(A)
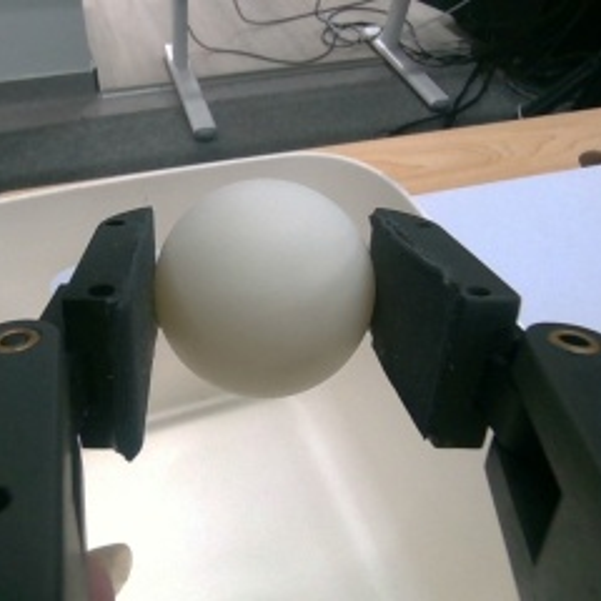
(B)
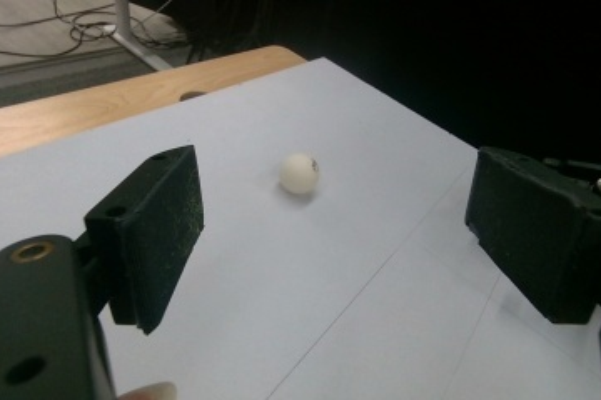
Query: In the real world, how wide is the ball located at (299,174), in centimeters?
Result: It measures about 3.7 cm.
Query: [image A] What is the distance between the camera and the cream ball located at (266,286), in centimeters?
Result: I'd estimate 10.4 cm.
